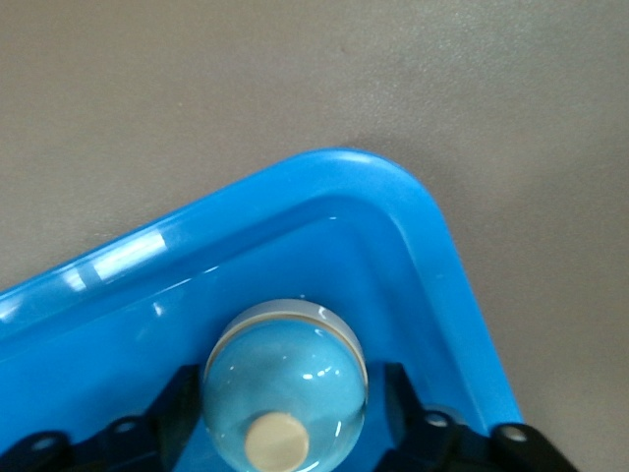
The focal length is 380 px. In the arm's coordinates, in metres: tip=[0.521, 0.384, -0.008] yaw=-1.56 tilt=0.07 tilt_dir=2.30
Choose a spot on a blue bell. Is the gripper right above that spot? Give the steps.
Blue bell: pixel (285, 383)
Going straight down, the gripper lands at: (291, 376)
Error right in the picture ≈ 0.004 m
Error up in the picture ≈ 0.023 m
Picture right, in the arm's axes = (cos(yaw), sin(yaw)) = (cos(-1.56), sin(-1.56)) = (0.011, -1.000)
Picture up, in the arm's axes = (-sin(yaw), cos(yaw)) = (1.000, 0.011)
Move = error right × picture right + error up × picture up = 0.004 × (0.011, -1.000) + 0.023 × (1.000, 0.011) = (0.023, -0.004) m
New position = tip + move = (0.521, 0.384) + (0.023, -0.004) = (0.544, 0.380) m
Distance to move = √(0.023² + (-0.004)²) = 0.023 m
Lined up (within 0.02 m)? 0.023 ≥ 0.02, so no
